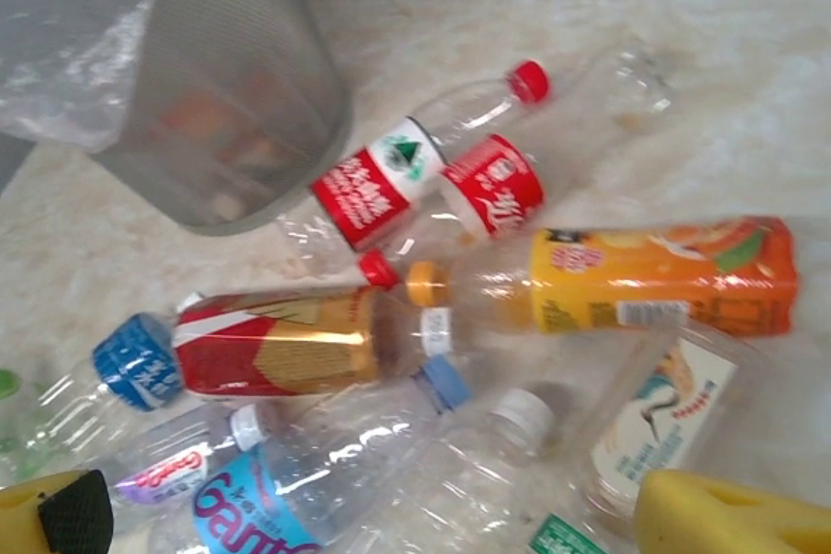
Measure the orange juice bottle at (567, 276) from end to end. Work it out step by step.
Real size ≈ 20.1 cm
Edge pixels: (408, 276), (796, 276)
Apparent size = 796 - 408 = 388 px
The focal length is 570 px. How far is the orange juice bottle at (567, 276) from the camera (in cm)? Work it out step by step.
Distance = focal length × real size / apparent size = 570 × 20.1 / 388 = 29.5 cm
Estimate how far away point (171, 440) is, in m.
0.363
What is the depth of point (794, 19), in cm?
40.4
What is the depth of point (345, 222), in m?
0.404
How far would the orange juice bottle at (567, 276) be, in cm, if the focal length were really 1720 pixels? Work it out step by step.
Distance = focal length × real size / apparent size = 1720 × 20.1 / 388 = 89.1 cm
